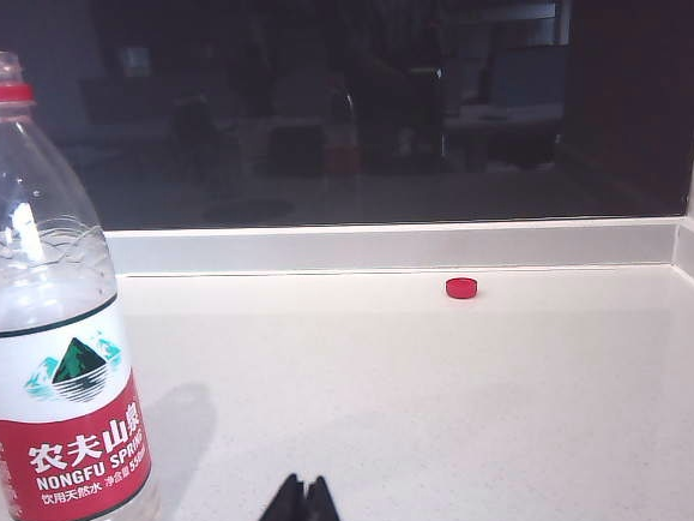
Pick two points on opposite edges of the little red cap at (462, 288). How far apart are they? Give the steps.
Actual span ≈ 3.2 cm
Endpoints: (446, 288), (476, 288)
Span in pixels = 476 − 446 = 30 px
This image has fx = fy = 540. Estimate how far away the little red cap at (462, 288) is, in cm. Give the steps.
Depth = focal length × actual span / span in pixels = 540 × 3.2 / 30 = 57.6 cm
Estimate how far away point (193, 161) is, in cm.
65.8
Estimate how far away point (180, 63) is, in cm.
61.9
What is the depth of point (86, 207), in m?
0.224
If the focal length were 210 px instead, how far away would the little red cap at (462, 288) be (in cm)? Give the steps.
Depth = focal length × actual span / span in pixels = 210 × 3.2 / 30 = 22.4 cm
